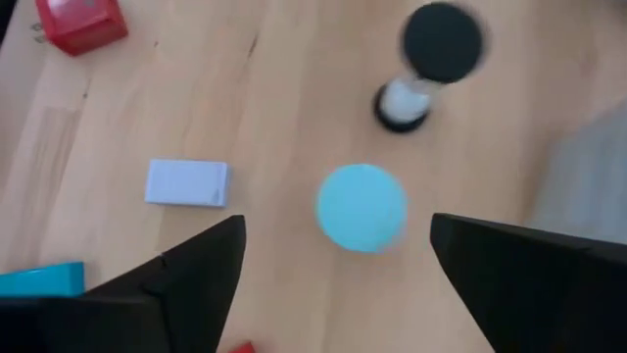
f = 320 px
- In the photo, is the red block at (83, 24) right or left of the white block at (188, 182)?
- left
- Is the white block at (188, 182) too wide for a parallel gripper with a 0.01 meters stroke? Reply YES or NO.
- YES
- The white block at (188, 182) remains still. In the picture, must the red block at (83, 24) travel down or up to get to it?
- down
